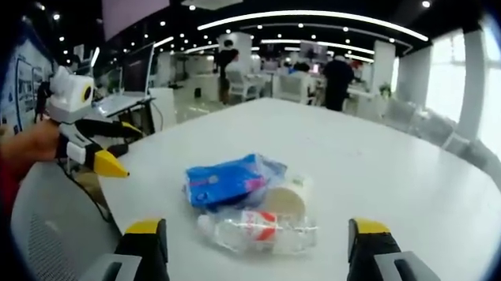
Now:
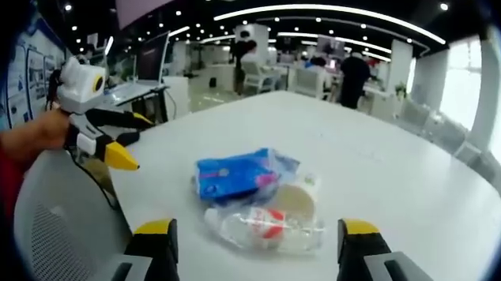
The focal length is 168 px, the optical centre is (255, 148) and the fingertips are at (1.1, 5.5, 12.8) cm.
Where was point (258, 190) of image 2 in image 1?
[248, 195]
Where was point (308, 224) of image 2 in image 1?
[300, 224]
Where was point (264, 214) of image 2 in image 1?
[256, 217]
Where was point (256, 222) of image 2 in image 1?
[249, 226]
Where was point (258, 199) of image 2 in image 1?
[249, 203]
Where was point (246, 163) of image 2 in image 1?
[234, 169]
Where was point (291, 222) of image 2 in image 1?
[283, 223]
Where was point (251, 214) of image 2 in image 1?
[243, 217]
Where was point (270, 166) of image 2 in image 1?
[259, 170]
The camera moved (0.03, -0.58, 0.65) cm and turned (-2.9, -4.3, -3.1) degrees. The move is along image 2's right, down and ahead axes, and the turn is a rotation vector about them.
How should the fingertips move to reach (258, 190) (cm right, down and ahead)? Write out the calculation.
Match in image 1: (248, 195)
Lens distortion: small
With the camera's turn undone = (248, 195) rotated by (2.9, 4.3, 3.1) degrees = (258, 186)
Parallax in y = 186 - 190 = -4 px, too small to triangulate
Estimated depth ≈ 27.9 cm
Right of the camera ≈ 0.4 cm
Down from the camera ≈ 7.2 cm
From the fingertips = (right, down, depth) - fingertips = (0.4, 7.2, 27.9) - (1.1, 5.5, 12.8) = (-0.7, 1.7, 15.1) cm
Between the fingers? no
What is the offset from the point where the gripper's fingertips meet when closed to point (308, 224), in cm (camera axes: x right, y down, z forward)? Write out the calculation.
Match in image 1: (300, 224)
Lens distortion: too large to triangulate
Estimated depth ≈ 20.1 cm
Right of the camera ≈ 7.1 cm
Down from the camera ≈ 10.2 cm
From the fingertips = (right, down, depth) - fingertips = (7.1, 10.2, 20.1) - (1.1, 5.5, 12.8) = (6.0, 4.7, 7.3) cm
Between the fingers? no
